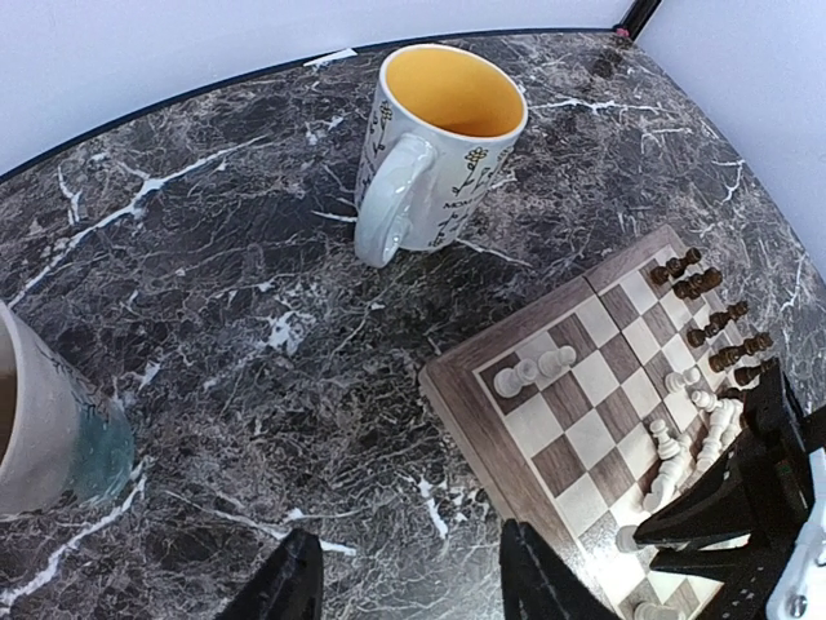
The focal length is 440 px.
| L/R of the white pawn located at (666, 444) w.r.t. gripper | right |
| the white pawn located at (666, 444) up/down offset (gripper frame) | down: 10.0 centimetres |
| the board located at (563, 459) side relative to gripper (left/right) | right |
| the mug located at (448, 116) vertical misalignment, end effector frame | up: 9.4 centimetres |
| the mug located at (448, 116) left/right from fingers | right: 2.7 centimetres |
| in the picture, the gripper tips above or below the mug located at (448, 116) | below |
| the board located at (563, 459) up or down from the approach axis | down |
